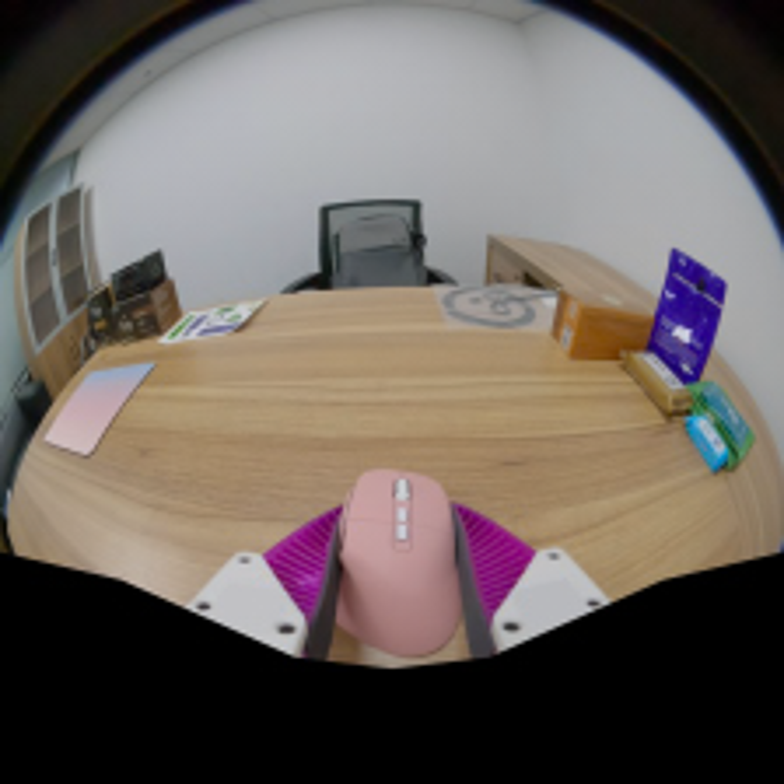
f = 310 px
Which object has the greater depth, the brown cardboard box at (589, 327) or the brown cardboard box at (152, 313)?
Of the brown cardboard box at (589, 327) and the brown cardboard box at (152, 313), the more distant from the viewpoint is the brown cardboard box at (152, 313).
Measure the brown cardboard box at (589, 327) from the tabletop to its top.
In this pose, the height of the brown cardboard box at (589, 327) is 77 mm.
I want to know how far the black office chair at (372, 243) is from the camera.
The picture puts the black office chair at (372, 243) at a depth of 1040 mm.
